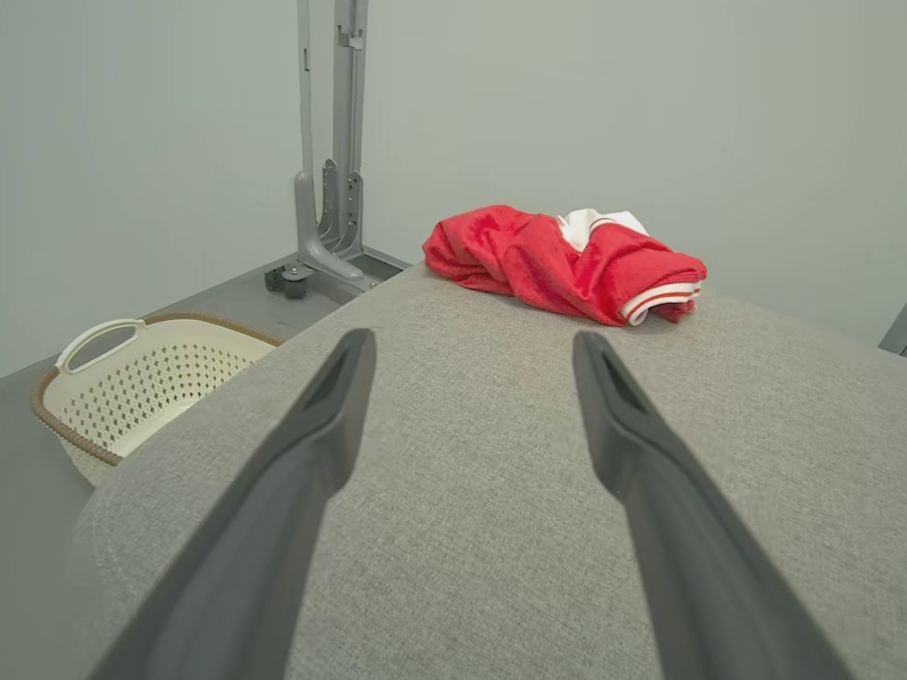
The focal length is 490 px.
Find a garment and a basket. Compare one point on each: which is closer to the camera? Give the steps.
Garment: pixel (564, 266), depth ≈ 39.2 cm
Basket: pixel (148, 376), depth ≈ 69.1 cm
Depths: 39.2 < 69.1
Closer to the camera: garment
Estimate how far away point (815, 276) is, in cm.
69.4
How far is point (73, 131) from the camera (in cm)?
58.2
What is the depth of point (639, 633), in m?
0.203
